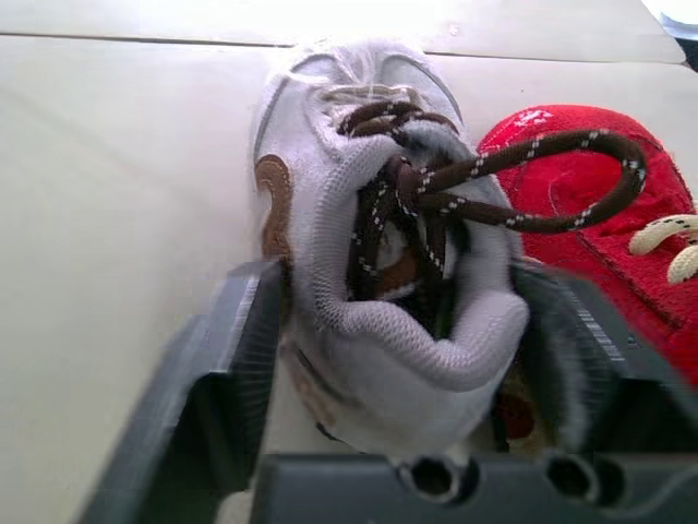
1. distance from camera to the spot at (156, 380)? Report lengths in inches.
about 2.4 in
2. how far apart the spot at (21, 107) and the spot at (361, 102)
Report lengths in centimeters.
about 13.8 cm
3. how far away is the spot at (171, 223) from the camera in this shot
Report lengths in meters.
about 0.141 m
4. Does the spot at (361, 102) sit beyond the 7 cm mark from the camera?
yes
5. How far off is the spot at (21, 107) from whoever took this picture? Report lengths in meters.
about 0.161 m
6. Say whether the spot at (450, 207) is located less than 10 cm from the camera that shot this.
yes
